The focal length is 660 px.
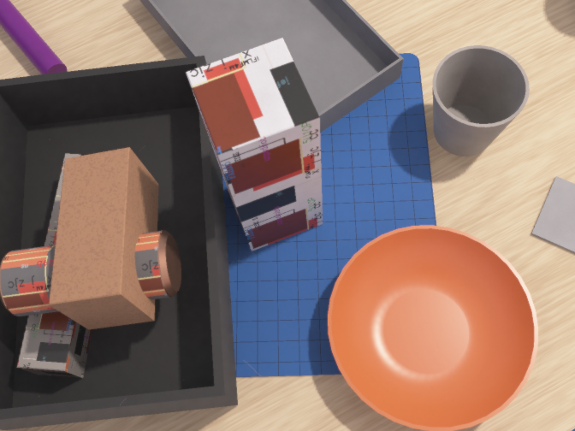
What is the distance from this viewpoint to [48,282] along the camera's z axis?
50.4 centimetres

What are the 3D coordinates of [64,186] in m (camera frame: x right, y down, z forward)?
(-0.175, -0.022, 0.519)

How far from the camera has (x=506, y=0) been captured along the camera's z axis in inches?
27.32

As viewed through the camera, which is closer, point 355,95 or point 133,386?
point 133,386

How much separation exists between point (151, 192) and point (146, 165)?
3.66 inches

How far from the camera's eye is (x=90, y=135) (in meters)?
0.658

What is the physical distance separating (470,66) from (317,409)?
1.093 ft

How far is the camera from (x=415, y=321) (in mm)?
570

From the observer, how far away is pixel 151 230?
1.777 feet

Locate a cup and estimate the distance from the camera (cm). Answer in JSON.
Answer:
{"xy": [476, 97], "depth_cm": 63.4}

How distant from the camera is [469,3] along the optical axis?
695 millimetres

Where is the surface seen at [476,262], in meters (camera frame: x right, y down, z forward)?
(0.162, 0.041, 0.568)

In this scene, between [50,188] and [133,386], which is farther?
[50,188]

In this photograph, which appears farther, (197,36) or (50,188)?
(197,36)

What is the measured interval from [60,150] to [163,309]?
198 mm

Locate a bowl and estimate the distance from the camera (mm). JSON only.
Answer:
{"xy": [433, 327], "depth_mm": 567}

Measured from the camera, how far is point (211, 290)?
518 millimetres

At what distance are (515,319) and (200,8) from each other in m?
0.446

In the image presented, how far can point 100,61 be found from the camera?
69.6cm

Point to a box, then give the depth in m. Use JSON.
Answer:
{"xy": [103, 239], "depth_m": 0.489}
